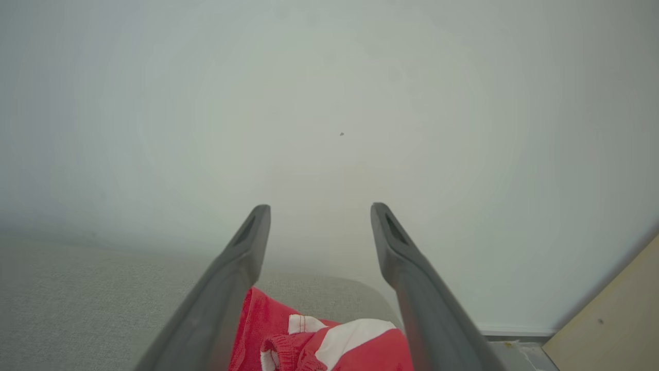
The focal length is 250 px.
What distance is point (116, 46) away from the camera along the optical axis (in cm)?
32.7

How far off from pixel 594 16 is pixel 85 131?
82.8 centimetres

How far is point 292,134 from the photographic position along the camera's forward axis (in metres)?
0.406

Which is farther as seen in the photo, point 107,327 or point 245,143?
point 245,143

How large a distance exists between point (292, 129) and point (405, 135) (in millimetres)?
192

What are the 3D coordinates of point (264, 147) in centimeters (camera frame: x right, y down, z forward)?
(-10.9, -9.6, 41.0)

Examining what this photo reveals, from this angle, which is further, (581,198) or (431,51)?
(581,198)

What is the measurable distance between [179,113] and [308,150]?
0.202 metres

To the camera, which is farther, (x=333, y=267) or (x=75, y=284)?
(x=333, y=267)

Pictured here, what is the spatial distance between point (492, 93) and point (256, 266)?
482mm

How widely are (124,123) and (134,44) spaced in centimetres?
11.5

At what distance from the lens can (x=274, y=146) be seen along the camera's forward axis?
411 millimetres

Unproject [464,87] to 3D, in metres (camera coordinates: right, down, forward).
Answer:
(0.216, -0.191, 0.400)

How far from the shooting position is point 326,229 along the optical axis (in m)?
0.492

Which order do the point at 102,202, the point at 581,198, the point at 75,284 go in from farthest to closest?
the point at 581,198
the point at 102,202
the point at 75,284

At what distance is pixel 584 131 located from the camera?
1.484ft

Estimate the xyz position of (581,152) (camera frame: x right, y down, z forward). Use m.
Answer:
(0.491, -0.103, 0.471)

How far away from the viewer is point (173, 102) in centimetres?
36.7

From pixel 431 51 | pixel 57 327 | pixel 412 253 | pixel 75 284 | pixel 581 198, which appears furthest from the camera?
pixel 581 198

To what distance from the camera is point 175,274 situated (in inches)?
13.22

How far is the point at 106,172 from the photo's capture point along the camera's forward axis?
1.316ft

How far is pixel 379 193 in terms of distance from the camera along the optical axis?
1.537 feet

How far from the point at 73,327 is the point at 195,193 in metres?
0.245
